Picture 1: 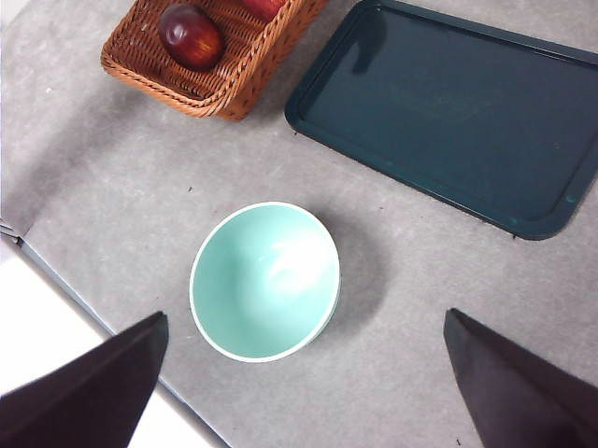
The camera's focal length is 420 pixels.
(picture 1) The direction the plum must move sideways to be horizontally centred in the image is right.
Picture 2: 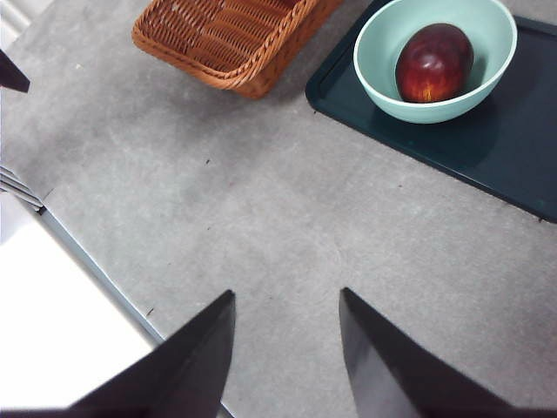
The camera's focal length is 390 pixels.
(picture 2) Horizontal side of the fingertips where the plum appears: right
